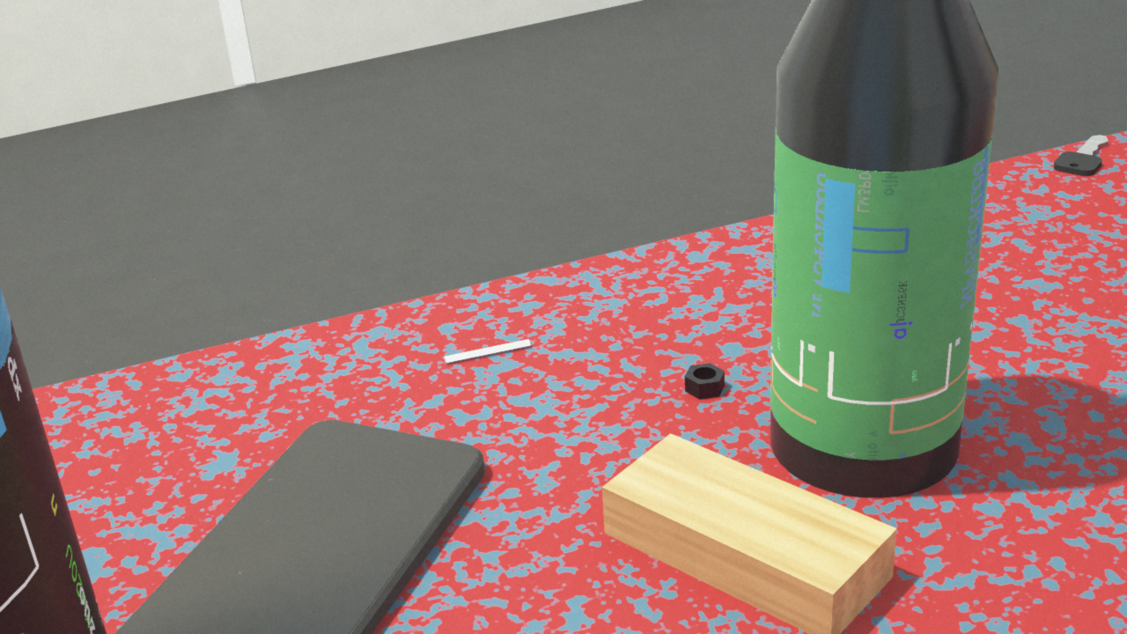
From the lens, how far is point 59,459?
48.0cm

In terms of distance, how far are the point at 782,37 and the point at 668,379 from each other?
228.7 centimetres

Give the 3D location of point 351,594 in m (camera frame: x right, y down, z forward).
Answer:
(-0.062, 0.081, 0.396)

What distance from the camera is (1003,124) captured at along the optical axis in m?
2.241

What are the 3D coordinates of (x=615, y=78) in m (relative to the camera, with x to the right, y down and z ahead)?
(0.096, -0.443, 2.536)

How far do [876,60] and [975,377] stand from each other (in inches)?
6.49

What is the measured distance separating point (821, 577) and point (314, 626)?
0.143 metres

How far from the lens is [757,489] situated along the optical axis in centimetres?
41.2

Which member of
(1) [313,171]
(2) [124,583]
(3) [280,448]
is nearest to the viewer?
(2) [124,583]

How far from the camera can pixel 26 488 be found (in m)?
0.238

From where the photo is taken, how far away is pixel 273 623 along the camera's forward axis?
15.26 inches

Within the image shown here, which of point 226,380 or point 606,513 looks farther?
point 226,380

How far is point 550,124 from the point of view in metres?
2.360

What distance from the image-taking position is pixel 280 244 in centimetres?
201.9

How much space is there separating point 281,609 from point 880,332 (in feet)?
0.632

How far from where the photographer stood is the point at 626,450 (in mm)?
464

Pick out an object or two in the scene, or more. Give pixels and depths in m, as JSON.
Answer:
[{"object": "block", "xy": [750, 534], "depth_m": 0.393}, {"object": "key", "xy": [1082, 158], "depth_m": 0.637}]

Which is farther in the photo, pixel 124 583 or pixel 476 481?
pixel 476 481
